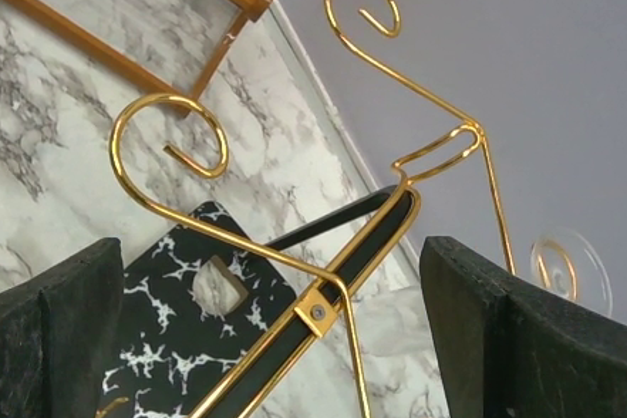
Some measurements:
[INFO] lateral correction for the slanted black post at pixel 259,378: left
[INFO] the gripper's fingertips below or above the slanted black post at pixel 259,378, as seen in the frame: above
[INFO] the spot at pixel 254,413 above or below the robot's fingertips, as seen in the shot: below
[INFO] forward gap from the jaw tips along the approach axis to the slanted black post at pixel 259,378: 0.7 cm
